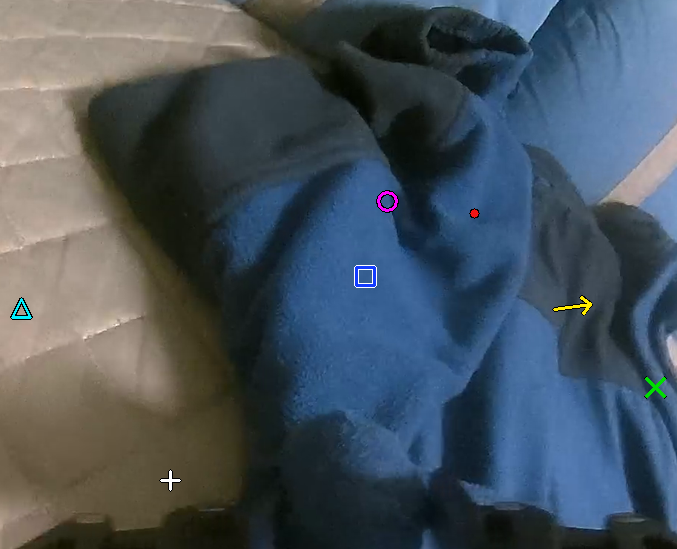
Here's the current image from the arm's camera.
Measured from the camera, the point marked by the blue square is 23.0 centimeters away.
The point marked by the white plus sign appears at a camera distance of 17.8 centimeters.
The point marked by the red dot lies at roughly 28.8 centimeters from the camera.
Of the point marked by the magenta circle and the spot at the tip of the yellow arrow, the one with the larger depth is the spot at the tip of the yellow arrow.
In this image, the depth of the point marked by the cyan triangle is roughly 17.5 centimeters.
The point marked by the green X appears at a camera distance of 42.2 centimeters.
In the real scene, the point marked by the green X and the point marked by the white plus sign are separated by 42.2 centimeters, point to point.
